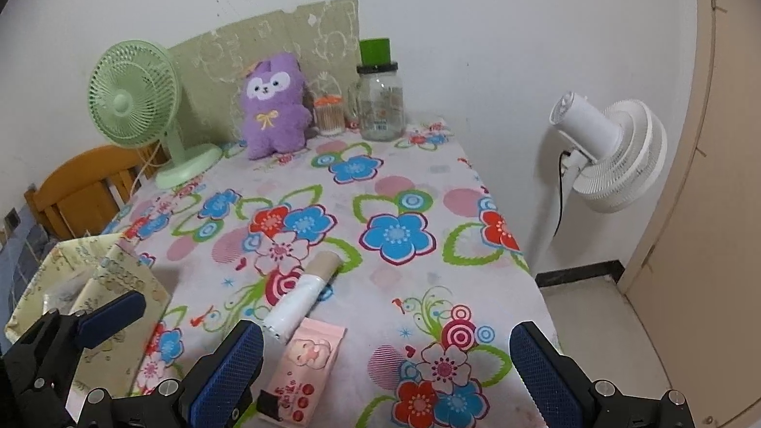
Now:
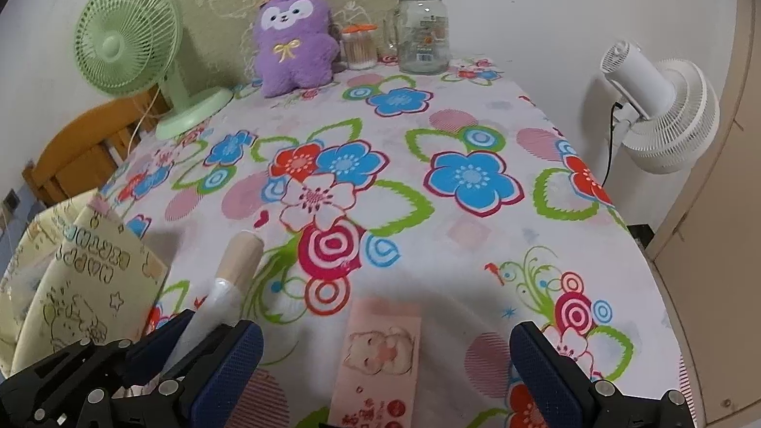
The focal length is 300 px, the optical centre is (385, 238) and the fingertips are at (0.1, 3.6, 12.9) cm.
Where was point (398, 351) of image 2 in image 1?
[319, 354]
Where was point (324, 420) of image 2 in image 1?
[264, 388]
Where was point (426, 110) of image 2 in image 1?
[374, 177]
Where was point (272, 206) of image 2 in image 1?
[249, 255]
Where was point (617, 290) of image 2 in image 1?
[503, 318]
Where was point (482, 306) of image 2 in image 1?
[385, 327]
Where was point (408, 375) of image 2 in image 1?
[322, 370]
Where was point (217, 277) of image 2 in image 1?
[208, 304]
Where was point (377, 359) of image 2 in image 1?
[305, 357]
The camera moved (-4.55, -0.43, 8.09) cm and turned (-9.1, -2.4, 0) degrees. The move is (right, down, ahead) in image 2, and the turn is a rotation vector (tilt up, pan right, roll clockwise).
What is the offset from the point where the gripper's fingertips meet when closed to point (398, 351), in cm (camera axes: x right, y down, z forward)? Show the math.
In image 1: (319, 354)
Lens distortion: too large to triangulate
Estimated depth ≈ 14.2 cm
Right of the camera ≈ 0.6 cm
Down from the camera ≈ 5.7 cm
Offset = (right, down, depth) - fingertips = (0.6, 5.7, 14.2) - (0.1, 3.6, 12.9) = (0.5, 2.1, 1.3) cm
Between the fingers? no
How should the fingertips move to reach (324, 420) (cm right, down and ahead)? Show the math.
In image 1: (264, 388)
Lens distortion: too large to triangulate
Estimated depth ≈ 13.0 cm
Right of the camera ≈ -3.1 cm
Down from the camera ≈ 9.2 cm
Offset = (right, down, depth) - fingertips = (-3.1, 9.2, 13.0) - (0.1, 3.6, 12.9) = (-3.2, 5.6, 0.1) cm
Between the fingers? no
